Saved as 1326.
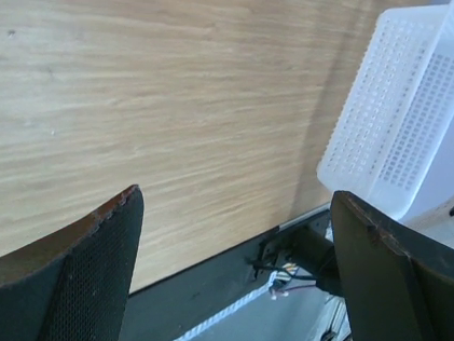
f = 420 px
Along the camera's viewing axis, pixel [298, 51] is 488 millimetres out.
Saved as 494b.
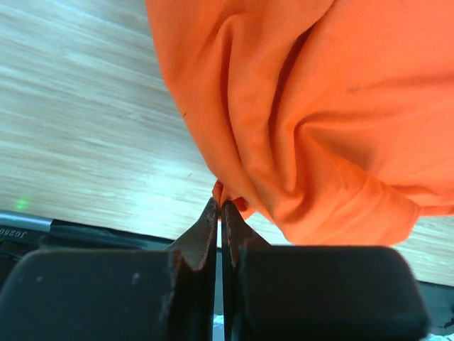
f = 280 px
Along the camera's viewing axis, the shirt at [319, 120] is 146 millimetres out.
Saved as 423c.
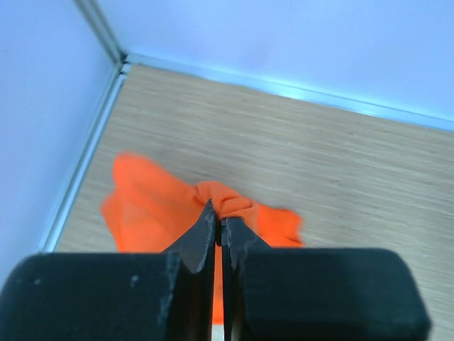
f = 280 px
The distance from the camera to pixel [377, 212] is 529 millimetres.
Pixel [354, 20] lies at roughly 426 millimetres from the camera.
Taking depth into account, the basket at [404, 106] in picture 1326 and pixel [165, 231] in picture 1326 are 337 millimetres apart.
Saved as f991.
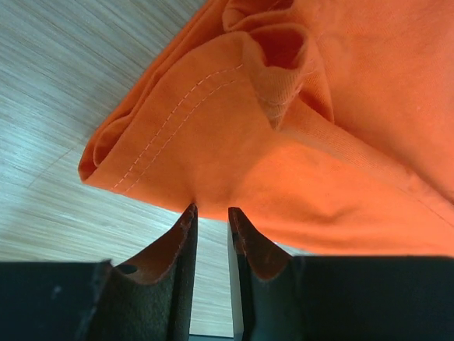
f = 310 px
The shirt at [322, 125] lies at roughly 120 millimetres from the camera.
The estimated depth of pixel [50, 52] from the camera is 99 millimetres.
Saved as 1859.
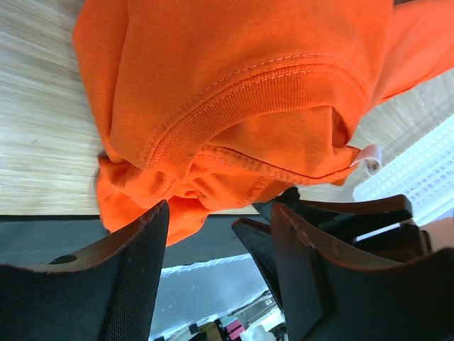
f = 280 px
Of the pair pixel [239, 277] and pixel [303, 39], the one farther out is pixel [239, 277].
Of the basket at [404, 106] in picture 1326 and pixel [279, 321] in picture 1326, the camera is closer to the basket at [404, 106] in picture 1326.
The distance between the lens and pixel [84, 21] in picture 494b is 116 millimetres.
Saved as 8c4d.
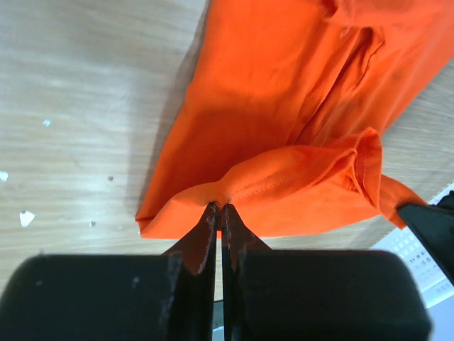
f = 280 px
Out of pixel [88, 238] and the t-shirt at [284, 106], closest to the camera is the t-shirt at [284, 106].
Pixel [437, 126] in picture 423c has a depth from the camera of 576 millimetres.
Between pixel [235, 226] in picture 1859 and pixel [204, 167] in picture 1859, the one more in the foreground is pixel [204, 167] in picture 1859.
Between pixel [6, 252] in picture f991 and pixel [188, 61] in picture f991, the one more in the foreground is pixel [188, 61] in picture f991.
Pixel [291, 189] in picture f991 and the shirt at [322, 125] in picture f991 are 61 millimetres apart.
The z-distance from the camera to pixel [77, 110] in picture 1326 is 318 millimetres.
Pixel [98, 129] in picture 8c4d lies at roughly 180 millimetres from the camera.
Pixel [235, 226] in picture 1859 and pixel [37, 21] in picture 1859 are 166 millimetres apart.
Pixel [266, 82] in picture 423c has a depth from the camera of 611 millimetres.
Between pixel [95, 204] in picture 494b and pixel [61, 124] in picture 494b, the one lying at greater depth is pixel [95, 204] in picture 494b.
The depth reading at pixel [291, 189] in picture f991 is 175 millimetres.
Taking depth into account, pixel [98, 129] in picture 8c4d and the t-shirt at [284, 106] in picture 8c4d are 131 millimetres apart.
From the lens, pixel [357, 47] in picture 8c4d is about 194 millimetres away.
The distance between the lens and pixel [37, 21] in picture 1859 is 111 millimetres.
